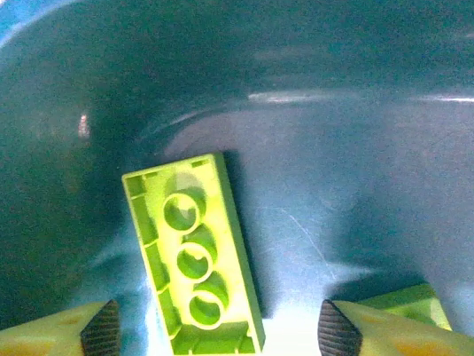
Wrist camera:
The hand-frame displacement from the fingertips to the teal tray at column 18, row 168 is 0.046 m to the left, 0.042 m up and 0.004 m forward.
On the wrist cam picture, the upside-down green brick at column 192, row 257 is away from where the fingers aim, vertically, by 0.003 m up.
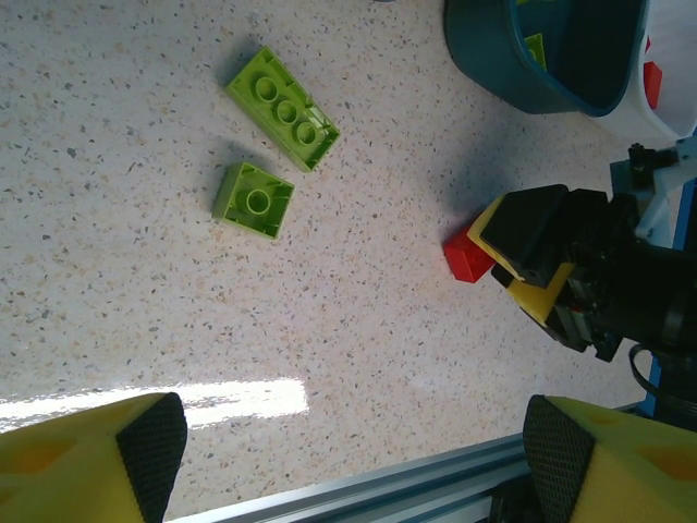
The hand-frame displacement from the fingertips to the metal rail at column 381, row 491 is 0.022 m to the right, 0.243 m down and 0.148 m forward.
